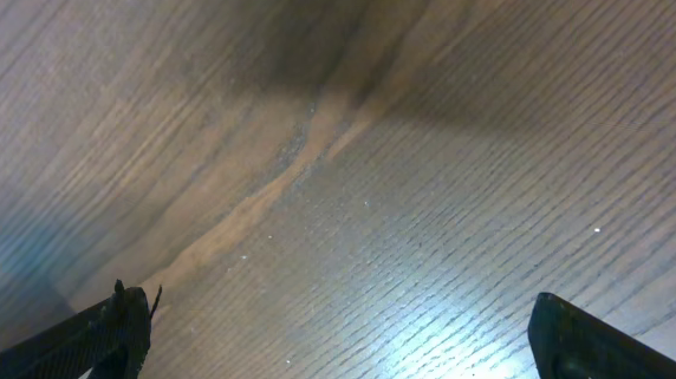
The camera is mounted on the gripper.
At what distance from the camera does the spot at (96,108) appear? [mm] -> Approx. 245 millimetres.
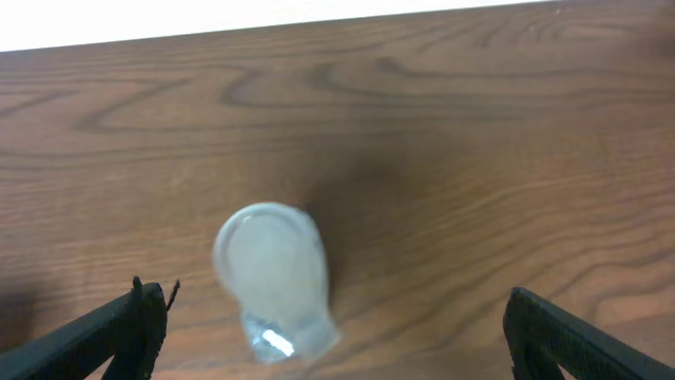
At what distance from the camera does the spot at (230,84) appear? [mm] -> Approx. 346 millimetres.
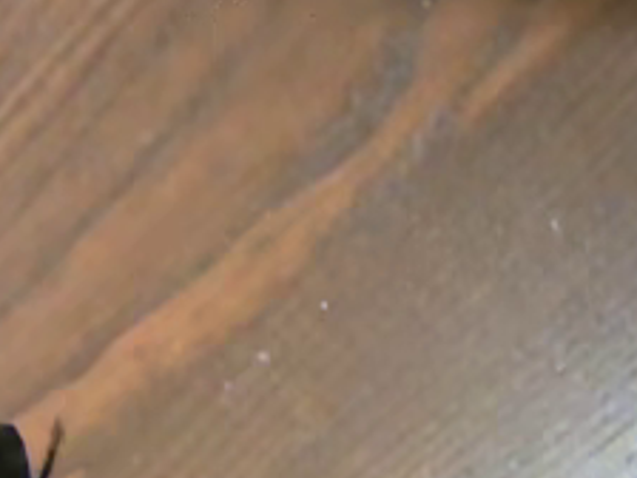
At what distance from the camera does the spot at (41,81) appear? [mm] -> Approx. 253 millimetres.
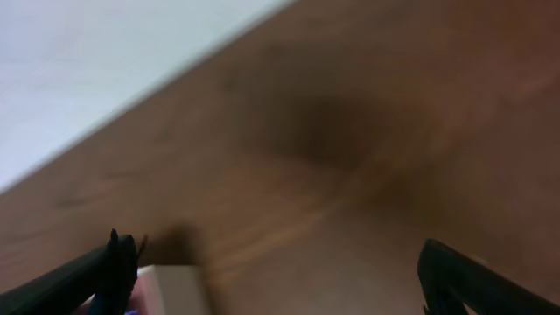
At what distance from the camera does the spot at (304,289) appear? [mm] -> Approx. 315 millimetres.
